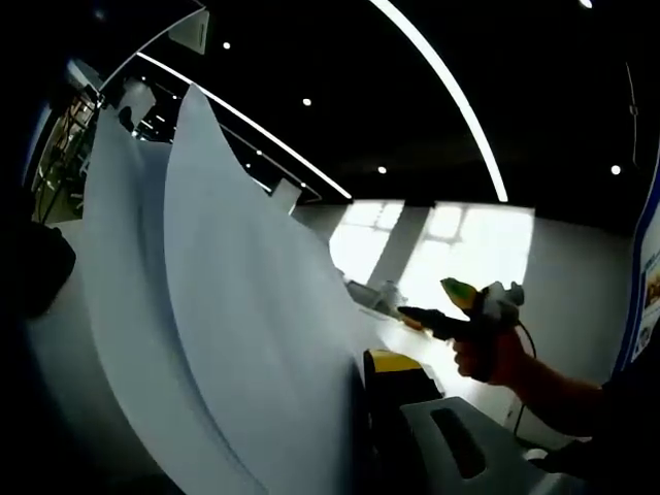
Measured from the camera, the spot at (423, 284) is 2898 mm away.
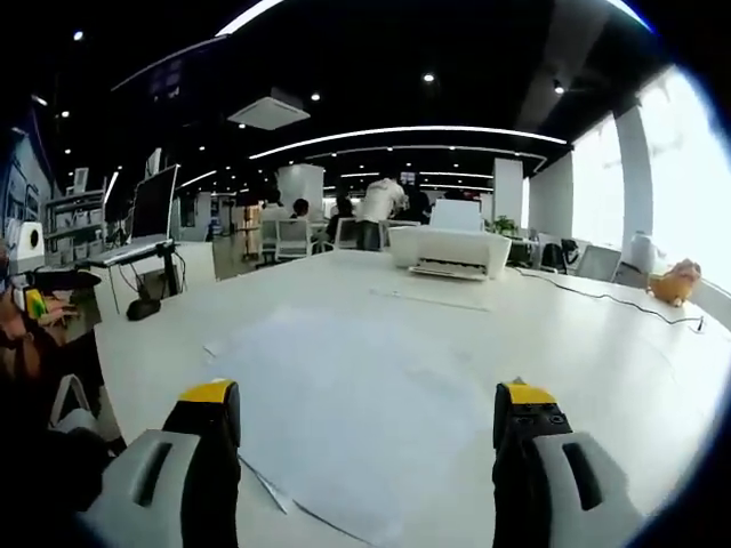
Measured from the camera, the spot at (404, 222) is 2335 mm away.
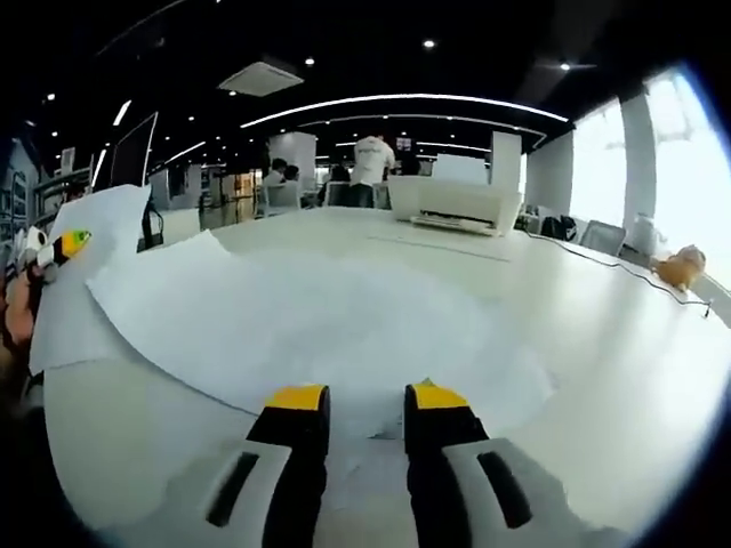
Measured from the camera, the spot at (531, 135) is 3860 mm away.
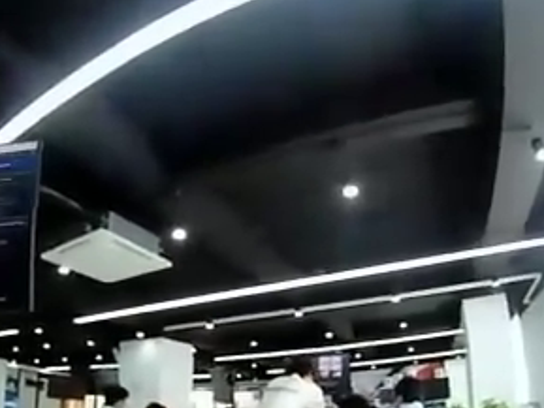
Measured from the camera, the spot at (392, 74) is 2476 mm away.
